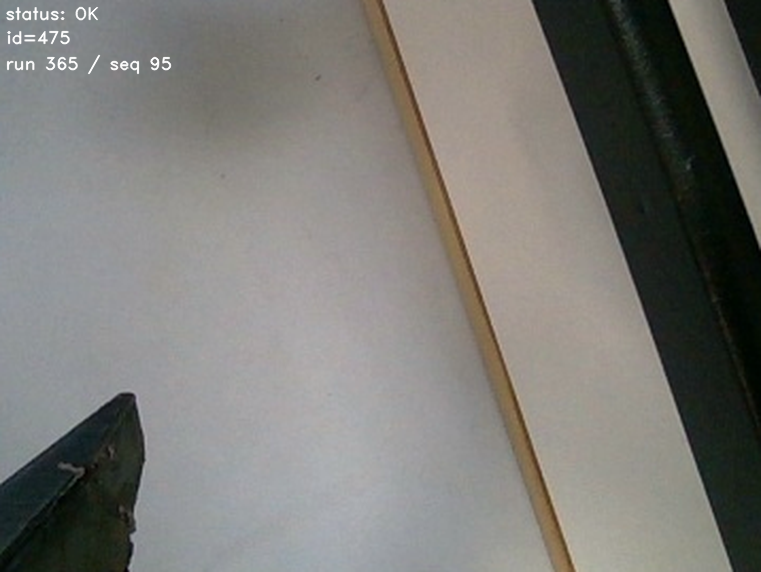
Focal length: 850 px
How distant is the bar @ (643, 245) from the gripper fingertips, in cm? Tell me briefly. From the fingertips, the distance to the bar @ (643, 245) comes to 3.0 cm.
